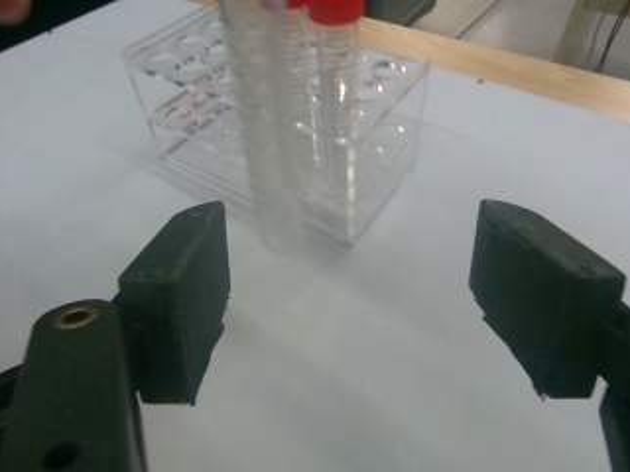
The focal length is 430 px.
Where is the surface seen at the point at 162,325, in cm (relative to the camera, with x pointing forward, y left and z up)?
(7.3, 2.6, -1.5)

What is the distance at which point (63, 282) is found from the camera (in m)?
0.23

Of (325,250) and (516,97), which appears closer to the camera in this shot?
(325,250)

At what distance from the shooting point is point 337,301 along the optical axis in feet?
0.71

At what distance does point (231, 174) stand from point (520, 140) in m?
0.20

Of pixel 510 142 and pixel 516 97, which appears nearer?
pixel 510 142

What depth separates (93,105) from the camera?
0.34 m

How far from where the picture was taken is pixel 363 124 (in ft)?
0.63

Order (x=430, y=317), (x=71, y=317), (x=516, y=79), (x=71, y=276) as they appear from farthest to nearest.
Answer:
(x=516, y=79), (x=71, y=276), (x=430, y=317), (x=71, y=317)

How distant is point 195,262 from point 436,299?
0.520 feet

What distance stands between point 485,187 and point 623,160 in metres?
0.10

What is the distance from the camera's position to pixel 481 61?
1.318 ft

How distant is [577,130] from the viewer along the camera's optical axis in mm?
295

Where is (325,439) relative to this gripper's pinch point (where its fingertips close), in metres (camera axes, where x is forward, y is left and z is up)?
(0.061, 0.006, -0.076)

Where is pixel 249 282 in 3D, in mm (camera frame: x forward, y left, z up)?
(226, 34, -24)

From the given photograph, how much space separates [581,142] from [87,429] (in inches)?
12.88

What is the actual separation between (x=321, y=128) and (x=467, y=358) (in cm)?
12.4

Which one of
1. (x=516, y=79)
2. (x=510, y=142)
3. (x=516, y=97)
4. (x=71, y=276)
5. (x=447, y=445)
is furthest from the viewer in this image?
(x=516, y=79)

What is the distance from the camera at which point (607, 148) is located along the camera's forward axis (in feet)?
0.93

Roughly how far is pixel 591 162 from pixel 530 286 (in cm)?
24.7

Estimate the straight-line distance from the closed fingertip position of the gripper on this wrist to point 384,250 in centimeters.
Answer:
12.7

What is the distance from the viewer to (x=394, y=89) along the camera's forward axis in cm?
21.0

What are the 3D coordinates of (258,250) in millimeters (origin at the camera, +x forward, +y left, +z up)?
(239, 31, -8)

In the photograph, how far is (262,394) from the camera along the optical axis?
187mm

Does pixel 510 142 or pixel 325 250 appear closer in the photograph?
pixel 325 250

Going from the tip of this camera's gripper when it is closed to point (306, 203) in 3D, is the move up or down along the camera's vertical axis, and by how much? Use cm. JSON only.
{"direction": "up", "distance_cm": 2.5}

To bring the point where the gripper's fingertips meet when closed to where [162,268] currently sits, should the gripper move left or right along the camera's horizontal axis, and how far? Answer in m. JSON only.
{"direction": "left", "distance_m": 0.037}
